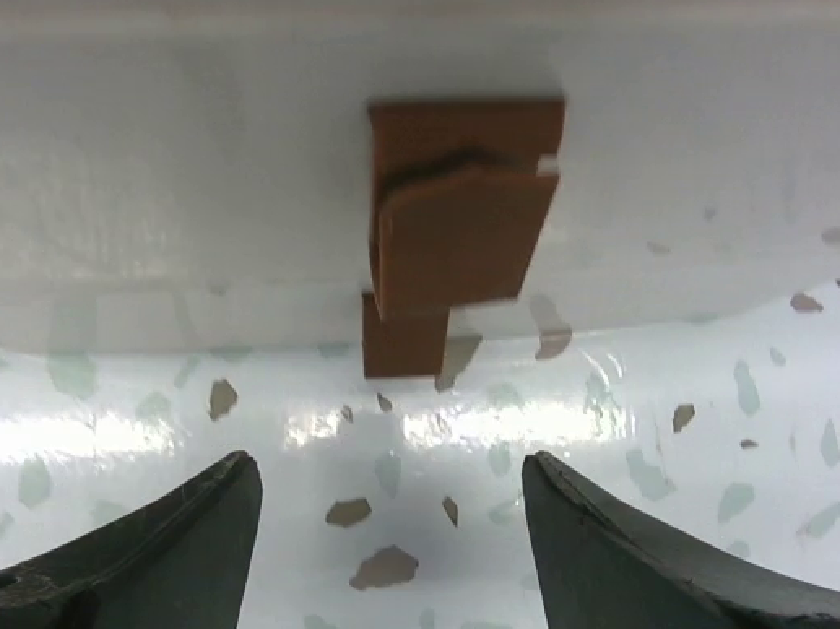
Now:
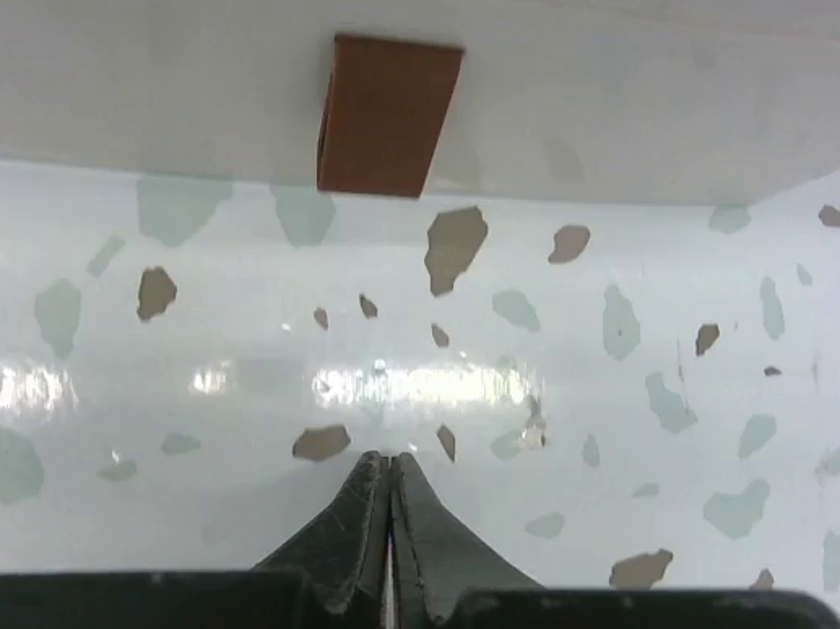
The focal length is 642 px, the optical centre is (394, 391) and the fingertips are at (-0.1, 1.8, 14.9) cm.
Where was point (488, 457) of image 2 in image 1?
[486, 522]
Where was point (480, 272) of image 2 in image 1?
[476, 370]
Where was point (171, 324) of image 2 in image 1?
[234, 421]
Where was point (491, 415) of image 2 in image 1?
[488, 488]
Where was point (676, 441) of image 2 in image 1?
[656, 508]
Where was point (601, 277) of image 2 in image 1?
[583, 369]
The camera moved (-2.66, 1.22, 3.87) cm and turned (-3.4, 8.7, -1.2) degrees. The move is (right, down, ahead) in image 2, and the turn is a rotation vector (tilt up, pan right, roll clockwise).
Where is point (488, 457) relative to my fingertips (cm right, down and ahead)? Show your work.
Match in image 1: (486, 522)
Lens distortion: small
Without the rotation = (486, 522) rotated by (3.4, -8.7, 1.2) degrees = (385, 482)
Disparity in x = 385 - 488 = -103 px
Pixels from centre = 385 - 394 = -9 px
Depth = (focal length * move right - pixels from centre * move ahead) / disparity = (642 * (-2.66) - (-9) * 3.87) / (-103) = (-1707.72 - (-34.83)) / (-103) = -1672.89 / (-103) = 16.2 cm
Right of the camera = (x - centre x) * depth / focal length = (488 - 394) * 16.2 / 642 = 2.4 cm
Down from the camera = (y - centre y) * depth / focal length = (457 - 391) * 16.2 / 642 = 1.7 cm
From the fingertips = (right, down, depth) - fingertips = (2.4, 1.7, 16.2) - (-0.1, 1.8, 14.9) = (2.5, -0.1, 1.3) cm
Would closing now pinch that exact spot? maybe
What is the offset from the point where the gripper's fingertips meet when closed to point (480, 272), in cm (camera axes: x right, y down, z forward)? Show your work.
Match in image 1: (476, 370)
Lens distortion: small
Without the rotation = (476, 370) rotated by (3.4, -8.7, 1.2) degrees = (379, 333)
Disparity in x = 379 - 480 = -101 px
Pixels from centre = 379 - 394 = -15 px
Depth = (focal length * move right - pixels from centre * move ahead) / disparity = (642 * (-2.66) - (-15) * 3.87) / (-101) = (-1707.72 - (-58.05)) / (-101) = -1649.67 / (-101) = 16.3 cm
Right of the camera = (x - centre x) * depth / focal length = (480 - 394) * 16.3 / 642 = 2.2 cm
Down from the camera = (y - centre y) * depth / focal length = (272 - 391) * 16.3 / 642 = -3.0 cm
From the fingertips = (right, down, depth) - fingertips = (2.2, -3.0, 16.3) - (-0.1, 1.8, 14.9) = (2.3, -4.8, 1.4) cm
Would closing now pinch that exact spot? no
